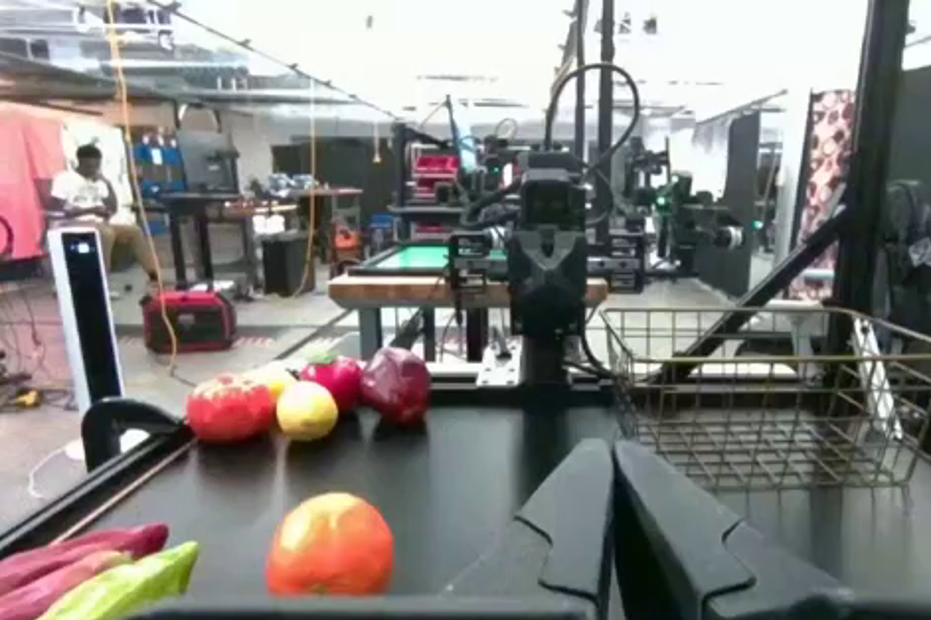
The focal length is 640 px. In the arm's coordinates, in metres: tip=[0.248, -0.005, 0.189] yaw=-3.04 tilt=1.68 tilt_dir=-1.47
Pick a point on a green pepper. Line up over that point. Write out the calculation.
Green pepper: pixel (147, 581)
Going straight down, the gripper lands: below the image
Offset right in the image ≈ -0.233 m
Offset up in the image ≈ 0.203 m
Image right, in the arm's axes = (cos(yaw), sin(yaw)) = (cos(-3.04), sin(-3.04)) = (-0.995, -0.101)
Image up, in the arm's axes = (-sin(yaw), cos(yaw)) = (0.101, -0.995)
Move = offset right × image right + offset up × image up = -0.233 × (-0.995, -0.101) + 0.203 × (0.101, -0.995) = (0.252, -0.178) m
Target = tip + move = (0.248, -0.005) + (0.252, -0.178) = (0.500, -0.183) m
Distance to move = √(0.252² + (-0.178)²) = 0.309 m
Lined up before the move (within 0.02 m)? 0.309 ≥ 0.02, so no
